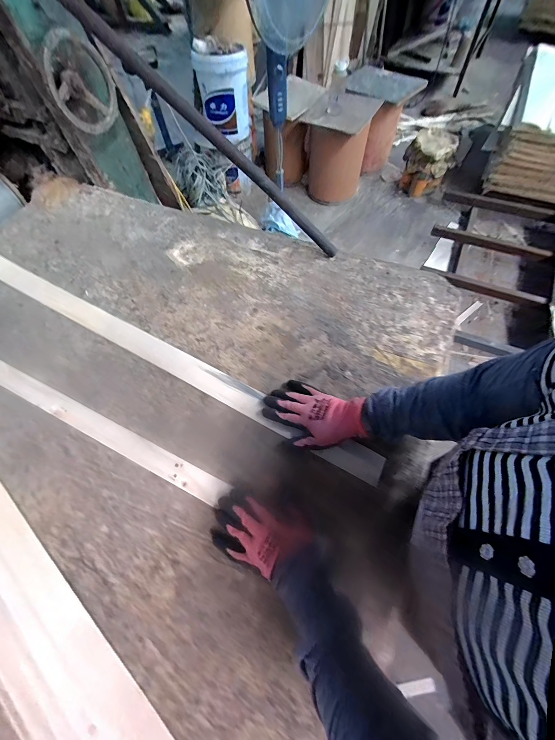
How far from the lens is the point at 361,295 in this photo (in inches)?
24.01

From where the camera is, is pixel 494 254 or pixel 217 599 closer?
pixel 217 599

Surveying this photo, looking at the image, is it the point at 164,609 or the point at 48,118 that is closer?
the point at 164,609

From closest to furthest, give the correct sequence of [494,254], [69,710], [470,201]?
[69,710], [494,254], [470,201]

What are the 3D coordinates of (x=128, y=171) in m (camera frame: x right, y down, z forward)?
(-0.471, -0.629, 0.852)

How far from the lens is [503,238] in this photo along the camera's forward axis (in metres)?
1.94

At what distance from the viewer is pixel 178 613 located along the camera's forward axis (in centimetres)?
38.5

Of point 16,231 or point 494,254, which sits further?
point 494,254

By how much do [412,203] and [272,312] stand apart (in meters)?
2.12

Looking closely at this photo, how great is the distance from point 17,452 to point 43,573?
0.21 metres

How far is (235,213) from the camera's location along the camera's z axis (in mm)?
1448

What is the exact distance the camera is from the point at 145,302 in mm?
626

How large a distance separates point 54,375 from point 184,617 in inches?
19.47

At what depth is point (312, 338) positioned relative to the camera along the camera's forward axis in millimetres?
567

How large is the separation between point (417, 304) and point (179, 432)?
56.4 cm

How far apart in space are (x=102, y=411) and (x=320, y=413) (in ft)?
1.36

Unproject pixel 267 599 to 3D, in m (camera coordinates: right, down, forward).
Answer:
(-0.014, 0.331, 0.387)

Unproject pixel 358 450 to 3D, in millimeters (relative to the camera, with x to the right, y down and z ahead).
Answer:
(141, 141, 471)

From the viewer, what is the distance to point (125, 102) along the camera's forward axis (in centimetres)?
77.0

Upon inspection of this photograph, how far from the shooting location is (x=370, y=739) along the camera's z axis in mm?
243

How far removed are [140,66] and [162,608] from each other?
0.87 m

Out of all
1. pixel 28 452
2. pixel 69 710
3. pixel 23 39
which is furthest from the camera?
pixel 23 39

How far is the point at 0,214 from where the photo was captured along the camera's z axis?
0.87 meters
